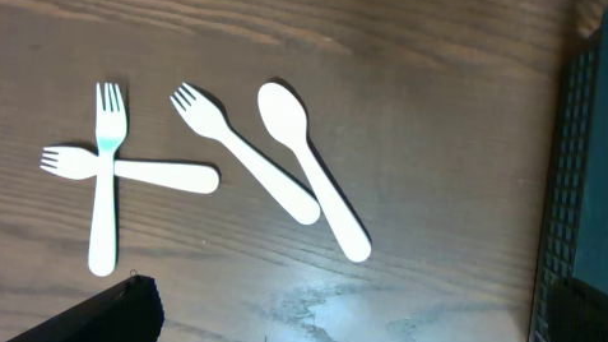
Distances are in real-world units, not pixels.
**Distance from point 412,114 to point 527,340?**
about 0.202 meters

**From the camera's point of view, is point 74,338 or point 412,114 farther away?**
point 412,114

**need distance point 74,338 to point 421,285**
about 0.294 meters

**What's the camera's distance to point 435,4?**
about 0.325 meters

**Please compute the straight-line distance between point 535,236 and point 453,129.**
about 0.108 meters

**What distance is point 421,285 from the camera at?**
about 0.331 meters

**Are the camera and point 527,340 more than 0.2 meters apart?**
yes

